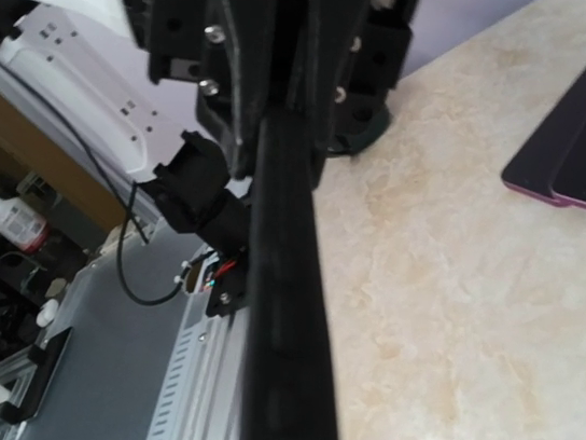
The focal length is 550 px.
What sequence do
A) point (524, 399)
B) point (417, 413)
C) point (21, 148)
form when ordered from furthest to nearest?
point (21, 148) > point (417, 413) > point (524, 399)

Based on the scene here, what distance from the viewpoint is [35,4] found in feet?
1.462

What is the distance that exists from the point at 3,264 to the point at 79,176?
6.911ft

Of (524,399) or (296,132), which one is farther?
(524,399)

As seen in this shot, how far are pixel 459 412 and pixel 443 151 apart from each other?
0.872ft

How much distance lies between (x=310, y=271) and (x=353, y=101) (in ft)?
0.477

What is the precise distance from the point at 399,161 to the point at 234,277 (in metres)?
0.213

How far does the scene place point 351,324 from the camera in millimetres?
439

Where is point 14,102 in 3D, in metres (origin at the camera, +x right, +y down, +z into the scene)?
(-0.424, -0.178, 0.769)

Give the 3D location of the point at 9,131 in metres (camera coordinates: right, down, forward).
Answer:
(-0.900, -0.280, 1.605)

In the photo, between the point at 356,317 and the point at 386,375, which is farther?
the point at 356,317

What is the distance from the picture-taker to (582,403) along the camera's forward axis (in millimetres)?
271

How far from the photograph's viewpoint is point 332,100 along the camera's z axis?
149 mm

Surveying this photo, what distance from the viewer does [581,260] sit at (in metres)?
0.331

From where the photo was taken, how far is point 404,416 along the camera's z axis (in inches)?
13.59

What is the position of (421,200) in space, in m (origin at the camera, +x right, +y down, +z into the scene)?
(0.115, -0.018, 0.486)

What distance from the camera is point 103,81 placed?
1.626ft

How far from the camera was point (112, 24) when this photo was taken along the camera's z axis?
331mm

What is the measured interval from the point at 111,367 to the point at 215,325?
194mm

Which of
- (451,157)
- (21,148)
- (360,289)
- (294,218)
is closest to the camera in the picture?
(294,218)

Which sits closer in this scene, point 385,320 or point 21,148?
point 385,320

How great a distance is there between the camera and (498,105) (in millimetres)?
499

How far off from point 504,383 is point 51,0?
39.8cm
